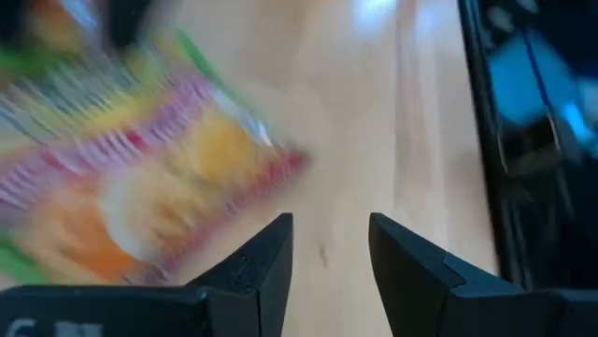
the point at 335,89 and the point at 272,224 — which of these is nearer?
the point at 272,224

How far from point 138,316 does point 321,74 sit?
24.1 centimetres

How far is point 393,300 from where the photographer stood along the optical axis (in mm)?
82

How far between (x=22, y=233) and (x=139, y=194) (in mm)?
51

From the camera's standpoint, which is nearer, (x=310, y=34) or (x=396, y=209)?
(x=396, y=209)

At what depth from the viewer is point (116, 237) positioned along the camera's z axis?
15.4 cm

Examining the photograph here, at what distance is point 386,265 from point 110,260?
0.445 ft

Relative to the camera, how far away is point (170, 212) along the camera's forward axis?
0.551 feet

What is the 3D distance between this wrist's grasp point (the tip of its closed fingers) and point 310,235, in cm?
8.7

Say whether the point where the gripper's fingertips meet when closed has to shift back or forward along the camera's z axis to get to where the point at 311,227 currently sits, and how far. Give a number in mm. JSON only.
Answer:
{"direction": "forward", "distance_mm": 86}

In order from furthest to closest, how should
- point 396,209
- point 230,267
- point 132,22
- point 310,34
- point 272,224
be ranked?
1. point 310,34
2. point 396,209
3. point 132,22
4. point 272,224
5. point 230,267

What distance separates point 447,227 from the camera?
0.786ft

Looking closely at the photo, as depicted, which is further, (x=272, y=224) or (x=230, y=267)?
(x=272, y=224)

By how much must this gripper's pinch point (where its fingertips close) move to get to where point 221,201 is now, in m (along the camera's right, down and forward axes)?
(-0.058, -0.001, 0.072)

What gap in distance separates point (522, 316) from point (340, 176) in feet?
0.593

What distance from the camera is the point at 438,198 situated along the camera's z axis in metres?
0.248

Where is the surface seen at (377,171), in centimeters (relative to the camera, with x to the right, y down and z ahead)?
(5.9, 0.0, 23.5)

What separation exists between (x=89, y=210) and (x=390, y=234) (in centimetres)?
15.1

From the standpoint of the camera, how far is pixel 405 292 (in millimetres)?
75

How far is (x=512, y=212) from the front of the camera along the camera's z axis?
0.847ft

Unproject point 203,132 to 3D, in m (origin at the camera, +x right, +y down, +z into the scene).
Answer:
(-0.063, -0.025, 0.194)

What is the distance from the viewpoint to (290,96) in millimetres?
232

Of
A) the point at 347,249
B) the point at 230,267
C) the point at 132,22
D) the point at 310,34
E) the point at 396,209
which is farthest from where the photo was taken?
the point at 310,34

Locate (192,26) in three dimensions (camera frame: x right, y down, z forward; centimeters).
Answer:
(-8.2, -10.8, 22.4)

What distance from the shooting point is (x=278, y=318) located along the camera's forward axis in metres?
0.078

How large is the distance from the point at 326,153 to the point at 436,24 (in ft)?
0.773

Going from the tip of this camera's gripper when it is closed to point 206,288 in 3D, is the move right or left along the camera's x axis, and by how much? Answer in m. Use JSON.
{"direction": "left", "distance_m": 0.022}
